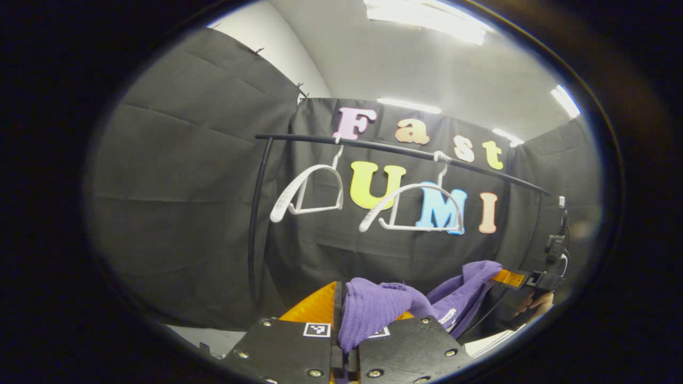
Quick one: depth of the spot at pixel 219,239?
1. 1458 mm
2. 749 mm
2. 749 mm

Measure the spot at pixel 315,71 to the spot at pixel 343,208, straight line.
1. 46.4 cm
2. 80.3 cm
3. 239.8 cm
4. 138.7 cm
3. 239.8 cm

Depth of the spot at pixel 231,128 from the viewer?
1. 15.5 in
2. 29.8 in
2. 29.8 in

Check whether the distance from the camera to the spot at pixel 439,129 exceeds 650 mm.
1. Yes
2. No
1. Yes

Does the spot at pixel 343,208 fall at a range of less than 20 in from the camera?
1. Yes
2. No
2. No

